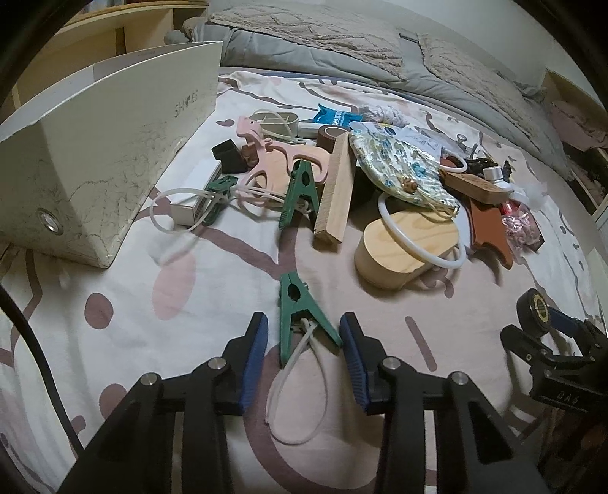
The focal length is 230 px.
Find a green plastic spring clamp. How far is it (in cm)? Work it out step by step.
Position in the image: (303, 187)
Opposite edges: (286, 193), (319, 201)
Size in the image = √((319 - 286)² + (201 - 193)²) = 34 px
True size ≈ 2.3 cm
Depth = focal length · true size / size in the image = 230 · 2.3 / 34 = 15.6 cm
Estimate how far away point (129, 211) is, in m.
0.140
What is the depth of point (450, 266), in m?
0.131
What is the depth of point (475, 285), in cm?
14.8
